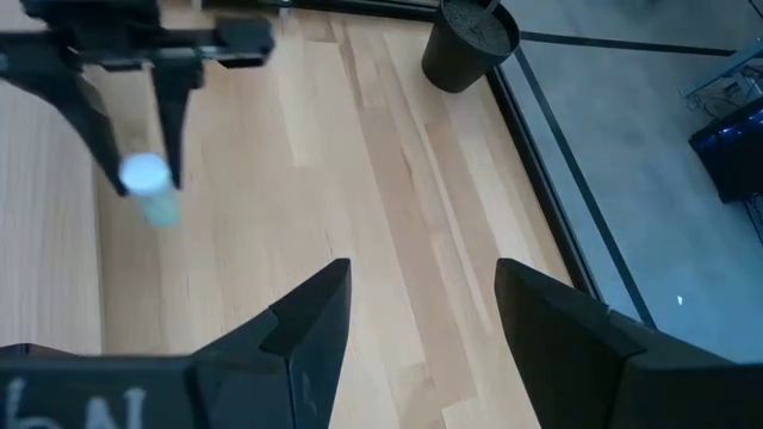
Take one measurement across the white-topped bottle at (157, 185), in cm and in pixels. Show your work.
Real size ~ 2.7 cm
Opposite edges: (135, 200), (171, 177)
Size in the image = sqrt((171 - 135)**2 + (200 - 177)**2) = 43 px
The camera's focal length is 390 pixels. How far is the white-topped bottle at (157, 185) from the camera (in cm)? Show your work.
Depth = focal length * real size / size in the image = 390 * 2.7 / 43 = 24.5 cm
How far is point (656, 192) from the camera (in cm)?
218.2
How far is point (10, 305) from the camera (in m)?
0.263
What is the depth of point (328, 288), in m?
0.086
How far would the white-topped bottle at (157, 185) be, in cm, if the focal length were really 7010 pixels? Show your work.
Depth = focal length * real size / size in the image = 7010 * 2.7 / 43 = 440.2 cm
